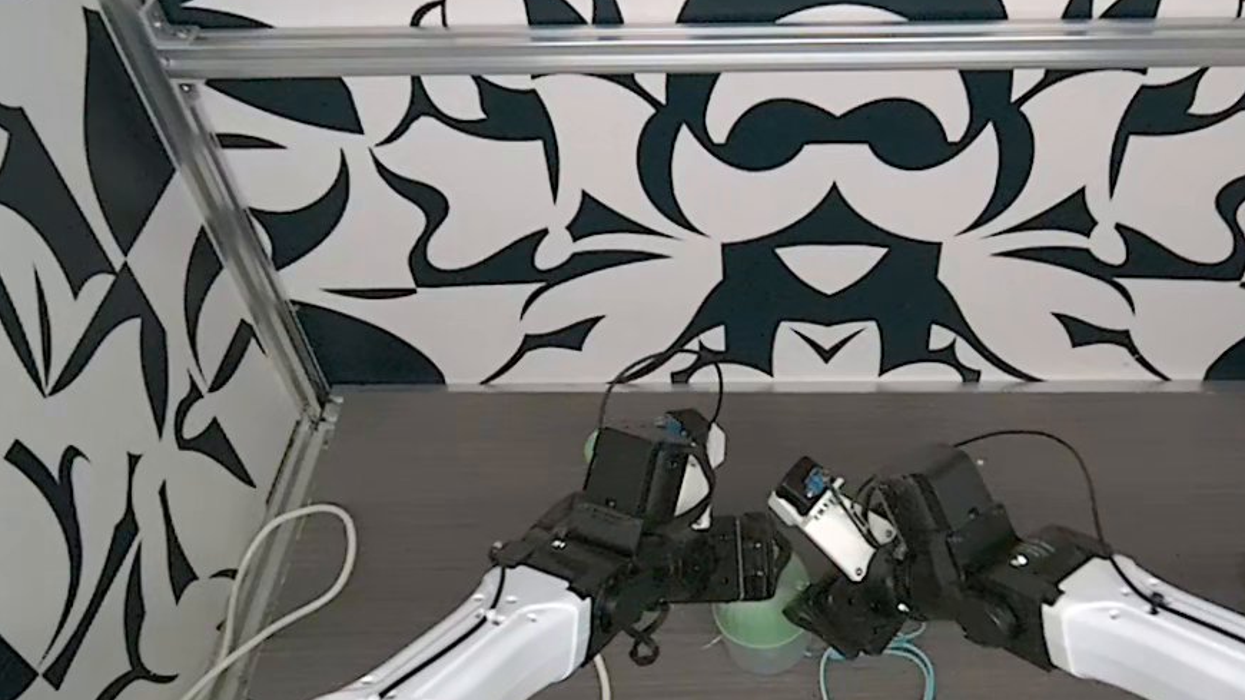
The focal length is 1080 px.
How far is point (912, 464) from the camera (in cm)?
69.5
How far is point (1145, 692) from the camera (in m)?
0.59
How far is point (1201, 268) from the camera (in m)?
1.17
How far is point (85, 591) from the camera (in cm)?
87.8
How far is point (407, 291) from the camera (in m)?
1.15
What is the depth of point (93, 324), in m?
0.89
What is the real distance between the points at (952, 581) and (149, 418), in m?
0.74
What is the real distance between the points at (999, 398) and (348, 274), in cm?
72.3
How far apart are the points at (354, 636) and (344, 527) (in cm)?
11.4
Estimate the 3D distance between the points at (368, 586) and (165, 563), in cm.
17.7
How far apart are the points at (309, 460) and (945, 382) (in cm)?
72.3
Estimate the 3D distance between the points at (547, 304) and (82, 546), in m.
0.50
